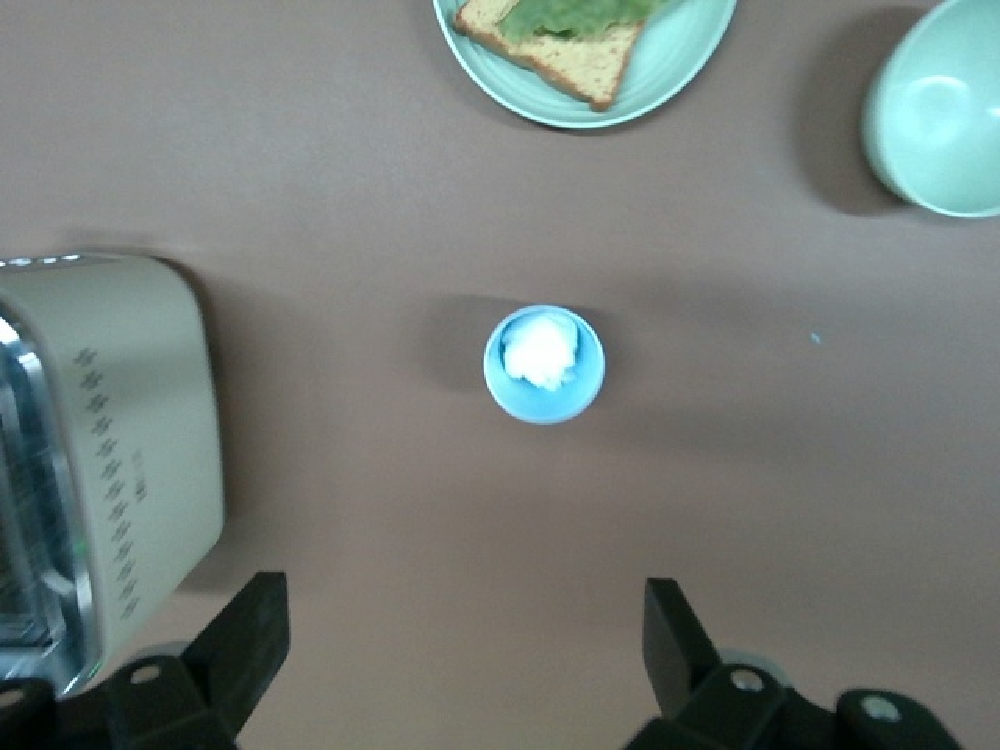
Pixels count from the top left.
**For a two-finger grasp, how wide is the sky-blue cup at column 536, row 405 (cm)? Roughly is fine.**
The sky-blue cup at column 536, row 405: about 8 cm.

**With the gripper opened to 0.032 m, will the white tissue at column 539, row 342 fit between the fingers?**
No

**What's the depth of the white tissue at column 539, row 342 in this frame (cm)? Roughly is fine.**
The white tissue at column 539, row 342 sits about 43 cm away.

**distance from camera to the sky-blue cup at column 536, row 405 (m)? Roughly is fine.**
Its depth is about 0.43 m.

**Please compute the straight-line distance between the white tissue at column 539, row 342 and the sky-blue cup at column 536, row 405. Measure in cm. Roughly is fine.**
About 4 cm apart.

